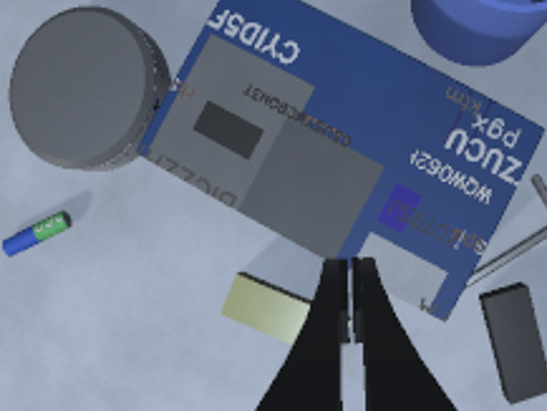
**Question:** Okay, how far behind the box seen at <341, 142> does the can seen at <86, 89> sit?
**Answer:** 0.058 meters

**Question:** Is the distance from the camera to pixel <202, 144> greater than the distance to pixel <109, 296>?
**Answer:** no

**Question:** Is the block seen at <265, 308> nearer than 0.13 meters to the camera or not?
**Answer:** no

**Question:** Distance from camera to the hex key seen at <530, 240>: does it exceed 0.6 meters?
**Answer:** no

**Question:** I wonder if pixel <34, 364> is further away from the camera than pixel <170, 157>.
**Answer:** yes

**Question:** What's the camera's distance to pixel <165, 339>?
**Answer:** 0.339 meters

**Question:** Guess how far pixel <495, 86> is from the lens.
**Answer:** 0.314 meters

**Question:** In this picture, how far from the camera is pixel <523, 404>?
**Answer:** 0.312 meters

